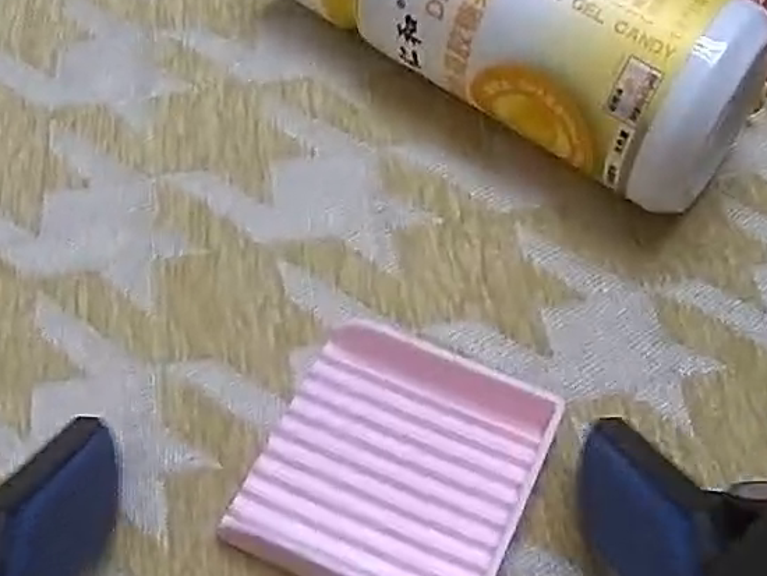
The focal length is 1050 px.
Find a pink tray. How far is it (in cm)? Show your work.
Position in the image: (396, 491)
Edge pixels: (277, 420), (518, 529)
Size in the image = √((518 - 277)² + (529 - 420)²) = 265 px
True size ≈ 4.3 cm
Depth = focal length · true size / size in the image = 1050 · 4.3 / 265 = 17.0 cm
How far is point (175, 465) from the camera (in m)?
0.17
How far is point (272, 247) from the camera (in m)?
0.19
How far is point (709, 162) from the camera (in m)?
0.19
